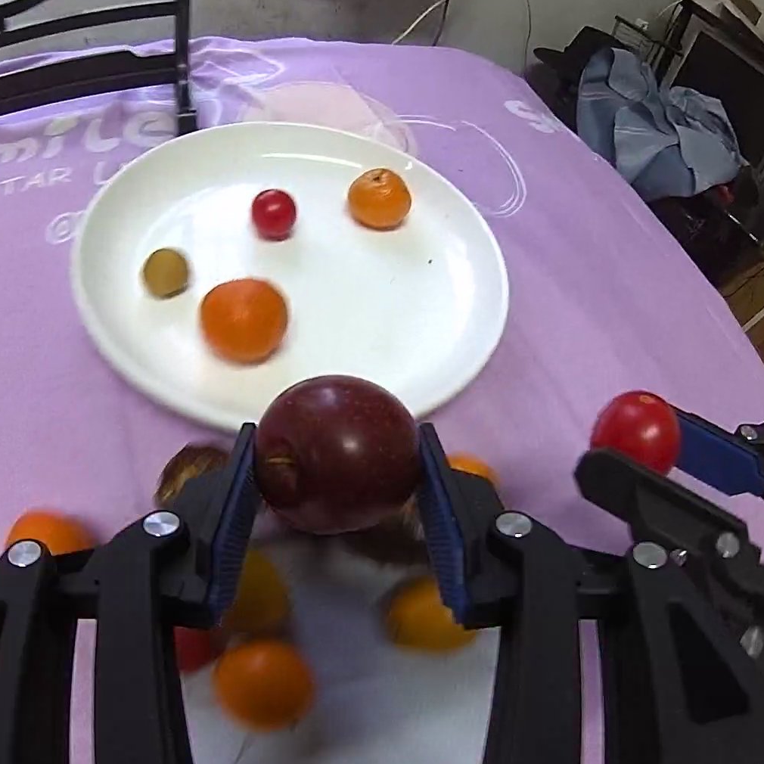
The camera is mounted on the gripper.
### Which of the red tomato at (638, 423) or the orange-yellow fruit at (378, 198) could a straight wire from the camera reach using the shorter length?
the red tomato

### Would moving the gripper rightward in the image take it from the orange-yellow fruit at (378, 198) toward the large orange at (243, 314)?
no

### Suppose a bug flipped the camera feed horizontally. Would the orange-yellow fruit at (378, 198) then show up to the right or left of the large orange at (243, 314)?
left

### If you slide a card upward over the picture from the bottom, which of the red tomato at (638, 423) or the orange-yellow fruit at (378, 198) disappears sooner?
the red tomato

